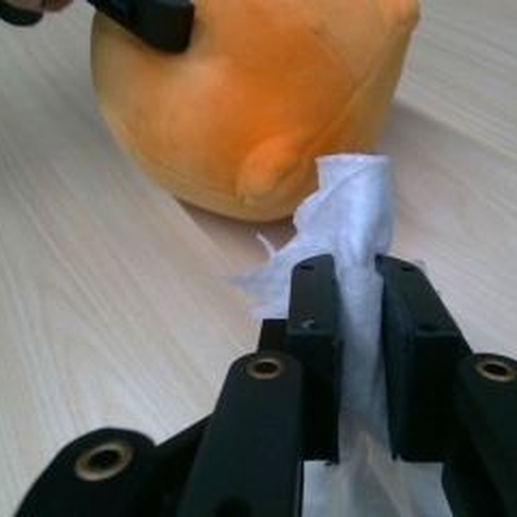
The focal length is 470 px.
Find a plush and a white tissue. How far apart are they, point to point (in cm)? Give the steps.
Plush: at (227, 113), depth ≈ 18.1 cm
White tissue: at (378, 487), depth ≈ 8.7 cm
Offset across the image ≈ 10.8 cm
Depth offset = 18.1 − 8.7 = 9.4 cm
Straight-line distance = √(offset across the image² + depth offset²) = √(10.8² + 9.4²) = 14.3 cm
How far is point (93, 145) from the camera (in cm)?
29.7
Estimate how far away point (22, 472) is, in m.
0.175
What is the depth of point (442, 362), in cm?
7.2
